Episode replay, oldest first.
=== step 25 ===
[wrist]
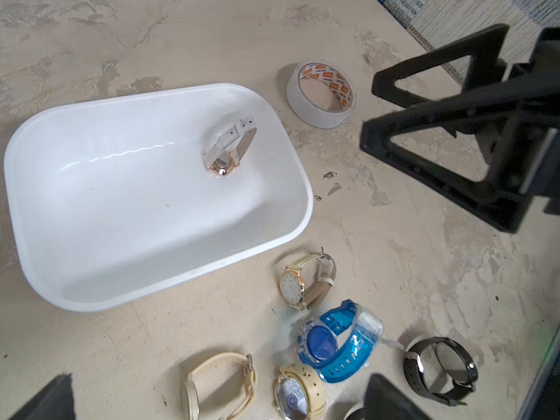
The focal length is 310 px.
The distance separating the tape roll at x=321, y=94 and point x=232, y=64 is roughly 12.8 cm.
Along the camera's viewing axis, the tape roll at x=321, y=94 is 44.6 cm out.
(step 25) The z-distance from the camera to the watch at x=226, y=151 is 31.8 cm.
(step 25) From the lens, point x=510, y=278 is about 44.6 cm away.
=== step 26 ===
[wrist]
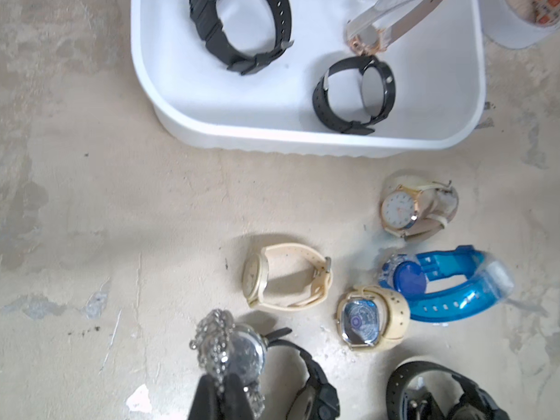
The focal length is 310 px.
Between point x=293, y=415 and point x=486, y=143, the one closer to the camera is point x=293, y=415.
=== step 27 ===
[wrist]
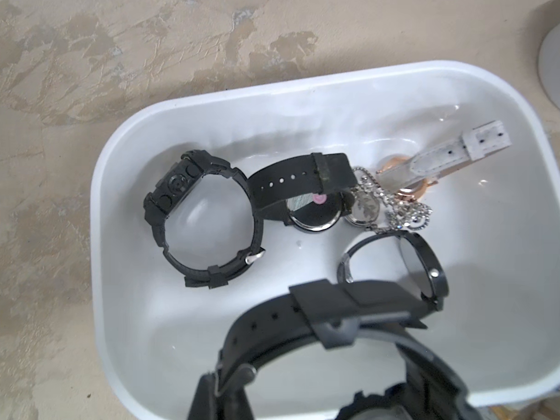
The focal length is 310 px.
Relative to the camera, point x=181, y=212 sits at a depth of 21.5 cm.
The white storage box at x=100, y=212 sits 15.1 cm from the camera.
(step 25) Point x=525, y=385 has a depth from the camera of 39.1 cm.
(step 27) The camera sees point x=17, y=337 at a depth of 18.7 cm.
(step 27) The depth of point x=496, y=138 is 17.9 cm.
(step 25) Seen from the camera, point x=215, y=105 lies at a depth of 31.3 cm.
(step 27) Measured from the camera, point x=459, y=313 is 22.3 cm away.
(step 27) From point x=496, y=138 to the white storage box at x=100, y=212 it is 20.8 cm.
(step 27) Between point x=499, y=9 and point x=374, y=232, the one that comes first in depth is point x=374, y=232.
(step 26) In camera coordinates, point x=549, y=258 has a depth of 34.1 cm.
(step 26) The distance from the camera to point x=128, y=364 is 19.6 cm.
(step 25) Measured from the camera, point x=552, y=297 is 46.2 cm away.
